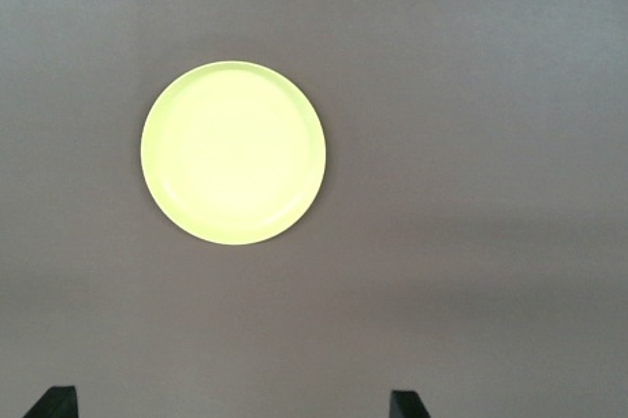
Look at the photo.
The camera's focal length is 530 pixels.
Quick check: width of the yellow plate?
a) 85 cm
b) 9 cm
c) 19 cm
d) 40 cm
c)
How far back from the lens is the yellow plate?
a) 54 cm
b) 100 cm
a)
